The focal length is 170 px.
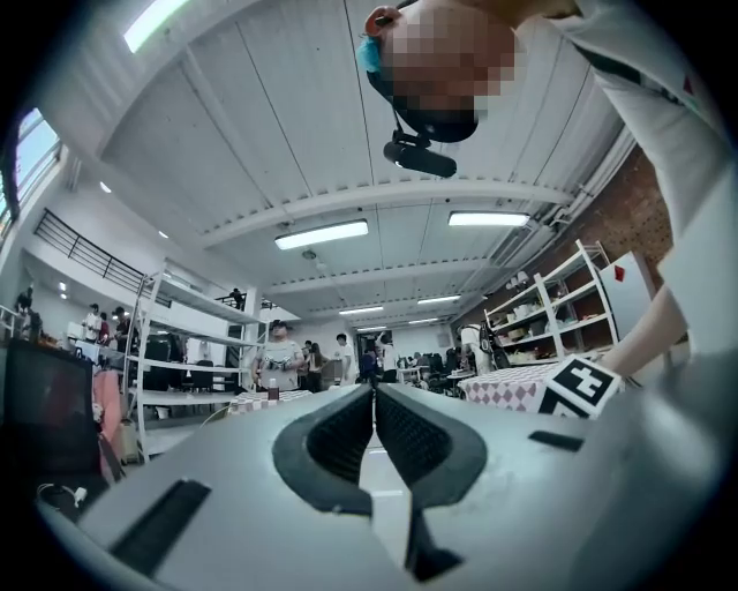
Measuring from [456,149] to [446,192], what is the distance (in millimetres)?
480

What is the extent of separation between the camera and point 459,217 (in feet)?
6.054

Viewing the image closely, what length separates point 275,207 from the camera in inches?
73.90

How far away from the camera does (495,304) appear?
13.971 feet

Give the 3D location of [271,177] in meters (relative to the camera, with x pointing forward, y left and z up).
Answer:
(1.511, 1.078, 1.297)

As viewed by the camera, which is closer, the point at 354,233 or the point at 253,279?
the point at 354,233

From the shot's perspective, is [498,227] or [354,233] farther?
[498,227]

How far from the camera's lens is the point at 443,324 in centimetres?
543.9

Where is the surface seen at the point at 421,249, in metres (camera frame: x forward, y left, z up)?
(3.072, -0.927, 0.865)

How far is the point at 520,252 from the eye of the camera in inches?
106.06

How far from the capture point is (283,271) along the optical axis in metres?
3.306

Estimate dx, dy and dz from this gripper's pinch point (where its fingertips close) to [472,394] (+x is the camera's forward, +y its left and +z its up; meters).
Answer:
(1.157, -0.868, -0.792)

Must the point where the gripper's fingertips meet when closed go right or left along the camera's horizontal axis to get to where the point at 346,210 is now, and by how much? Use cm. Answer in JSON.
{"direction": "left", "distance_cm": 33.0}

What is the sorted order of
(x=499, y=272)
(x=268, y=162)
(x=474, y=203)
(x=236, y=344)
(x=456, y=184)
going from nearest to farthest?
(x=268, y=162) → (x=456, y=184) → (x=474, y=203) → (x=236, y=344) → (x=499, y=272)

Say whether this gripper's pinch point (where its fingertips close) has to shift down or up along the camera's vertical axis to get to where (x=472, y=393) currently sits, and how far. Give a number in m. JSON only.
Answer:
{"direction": "down", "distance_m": 0.779}

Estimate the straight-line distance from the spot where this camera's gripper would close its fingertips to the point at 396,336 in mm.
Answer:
5538

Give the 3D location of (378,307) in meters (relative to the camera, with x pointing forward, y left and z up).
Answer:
(4.728, -0.211, -0.298)

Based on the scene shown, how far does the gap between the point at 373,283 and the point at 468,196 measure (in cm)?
266.7

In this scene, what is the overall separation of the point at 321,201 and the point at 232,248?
1898mm

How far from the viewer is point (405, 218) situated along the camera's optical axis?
2336 mm

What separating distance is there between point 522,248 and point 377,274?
9.612 ft

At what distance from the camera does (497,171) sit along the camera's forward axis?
1.556 meters

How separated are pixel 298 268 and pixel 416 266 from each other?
2.426 meters

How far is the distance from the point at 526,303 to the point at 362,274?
11.755ft

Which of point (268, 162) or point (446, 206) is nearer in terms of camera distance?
point (268, 162)

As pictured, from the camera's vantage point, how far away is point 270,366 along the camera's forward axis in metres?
1.978

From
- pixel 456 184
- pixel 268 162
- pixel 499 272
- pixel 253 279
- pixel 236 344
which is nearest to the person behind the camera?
pixel 268 162
